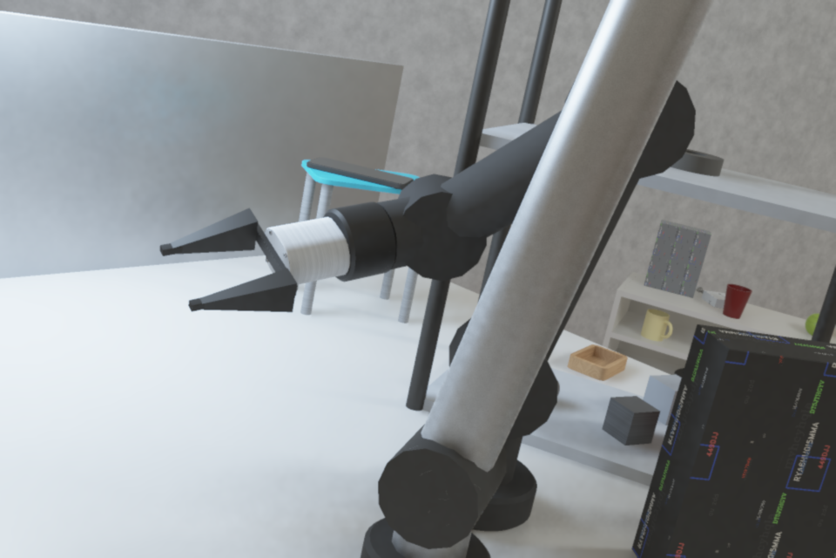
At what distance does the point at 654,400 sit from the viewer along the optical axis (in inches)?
47.48

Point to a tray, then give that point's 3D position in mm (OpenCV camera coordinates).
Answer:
[597, 362], at (267, 124, 1409)

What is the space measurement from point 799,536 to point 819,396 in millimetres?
138

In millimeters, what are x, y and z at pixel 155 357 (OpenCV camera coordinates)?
(-309, 93, 1114)

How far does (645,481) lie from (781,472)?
23.1 cm

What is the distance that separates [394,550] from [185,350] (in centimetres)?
49.3

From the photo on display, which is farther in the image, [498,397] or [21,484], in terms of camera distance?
[21,484]

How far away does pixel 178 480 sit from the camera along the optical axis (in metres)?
0.86

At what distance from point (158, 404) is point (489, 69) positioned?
0.50m

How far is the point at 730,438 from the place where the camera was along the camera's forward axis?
811 mm

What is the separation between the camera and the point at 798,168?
4.29 meters

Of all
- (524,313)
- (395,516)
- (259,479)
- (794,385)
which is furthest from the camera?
(259,479)

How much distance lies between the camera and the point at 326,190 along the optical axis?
131.5 centimetres

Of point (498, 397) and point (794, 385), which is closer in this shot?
point (498, 397)

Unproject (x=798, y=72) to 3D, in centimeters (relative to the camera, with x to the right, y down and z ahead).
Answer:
(165.0, -89.4, 411.2)

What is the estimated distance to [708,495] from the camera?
0.82 meters

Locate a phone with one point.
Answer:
(360,173)

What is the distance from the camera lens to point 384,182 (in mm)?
1336

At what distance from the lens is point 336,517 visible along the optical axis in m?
0.85
